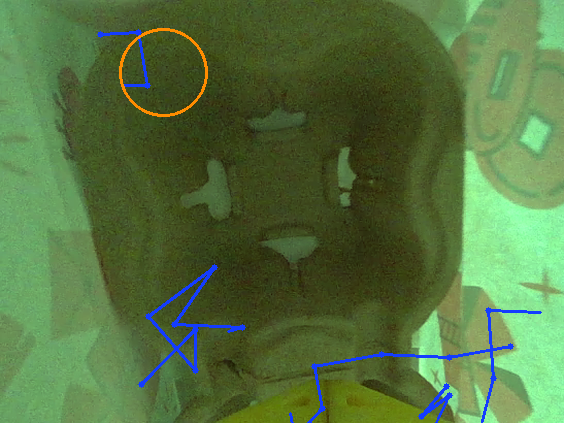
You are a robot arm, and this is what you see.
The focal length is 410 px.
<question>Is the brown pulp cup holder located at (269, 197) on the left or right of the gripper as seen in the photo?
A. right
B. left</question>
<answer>B</answer>
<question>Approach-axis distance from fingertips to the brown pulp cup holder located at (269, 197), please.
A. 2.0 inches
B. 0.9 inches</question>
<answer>A</answer>
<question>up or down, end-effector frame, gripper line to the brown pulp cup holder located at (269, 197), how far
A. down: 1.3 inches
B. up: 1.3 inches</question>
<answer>B</answer>
